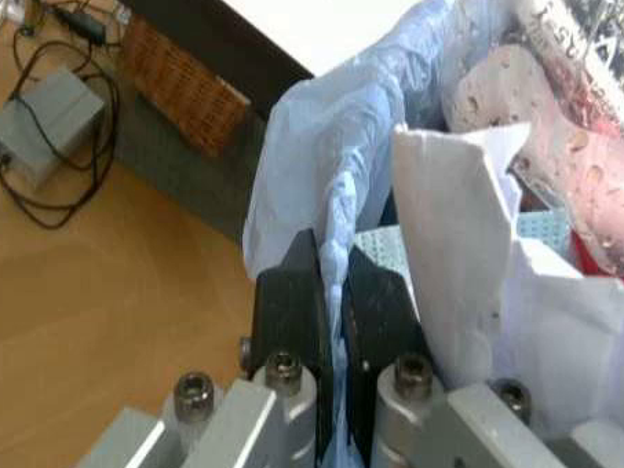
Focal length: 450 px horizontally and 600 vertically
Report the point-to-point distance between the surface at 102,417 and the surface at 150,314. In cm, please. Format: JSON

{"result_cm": 19.9}

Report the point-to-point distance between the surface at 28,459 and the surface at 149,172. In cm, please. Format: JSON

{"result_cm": 55.8}

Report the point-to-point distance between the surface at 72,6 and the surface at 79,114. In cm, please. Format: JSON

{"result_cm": 34.5}

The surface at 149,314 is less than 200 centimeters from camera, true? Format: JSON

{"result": true}

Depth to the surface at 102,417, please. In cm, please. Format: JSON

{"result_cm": 80.3}

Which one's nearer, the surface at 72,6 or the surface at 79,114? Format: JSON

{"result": "surface at 79,114"}

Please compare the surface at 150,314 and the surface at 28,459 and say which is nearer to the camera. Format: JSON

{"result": "surface at 28,459"}

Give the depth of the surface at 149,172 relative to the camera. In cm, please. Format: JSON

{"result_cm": 109.2}

